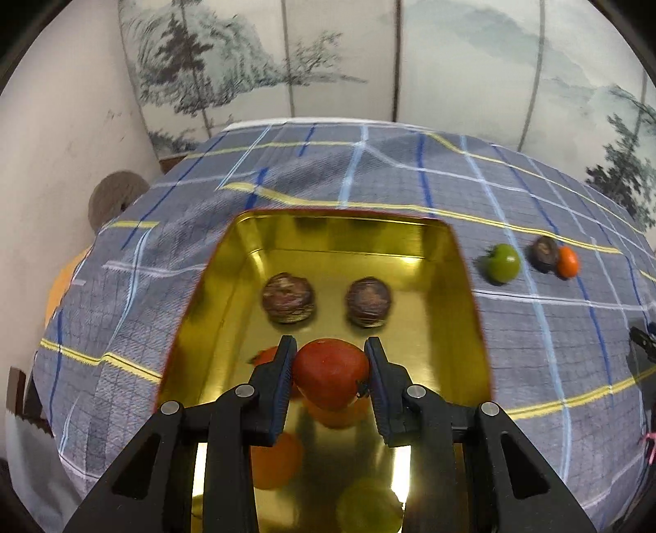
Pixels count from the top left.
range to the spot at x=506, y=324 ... 173 mm
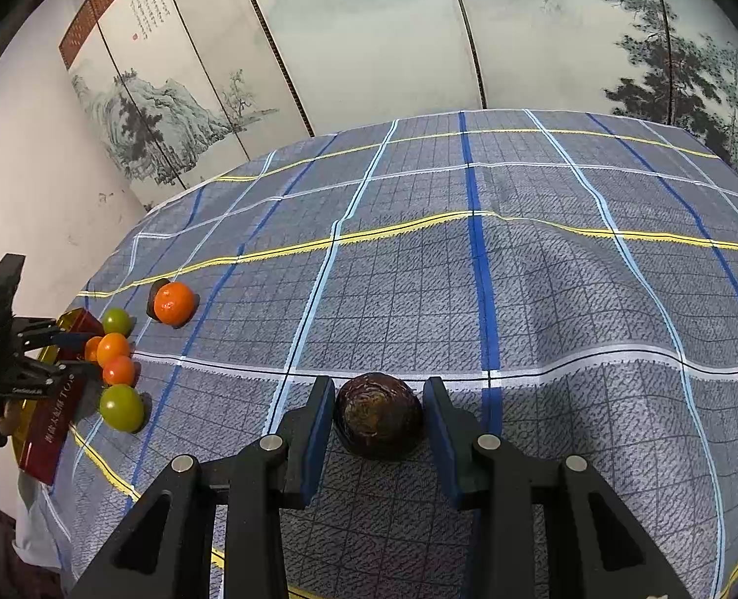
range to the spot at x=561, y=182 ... 201 mm
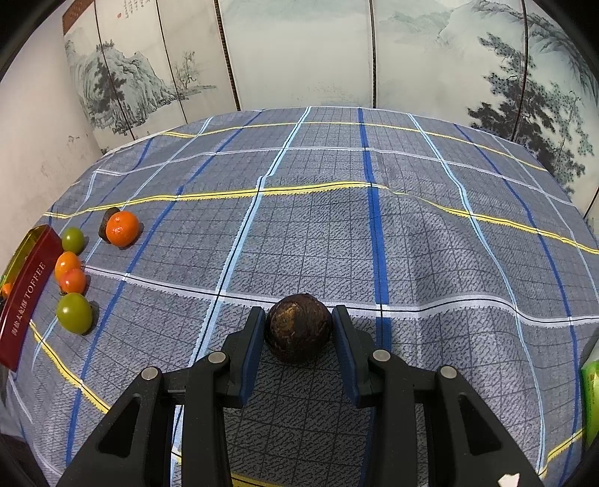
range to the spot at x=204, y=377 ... 63 mm
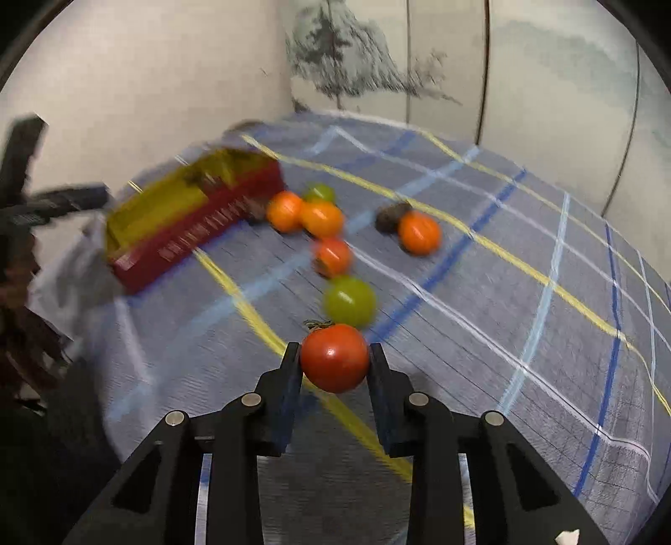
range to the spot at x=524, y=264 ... 211 mm
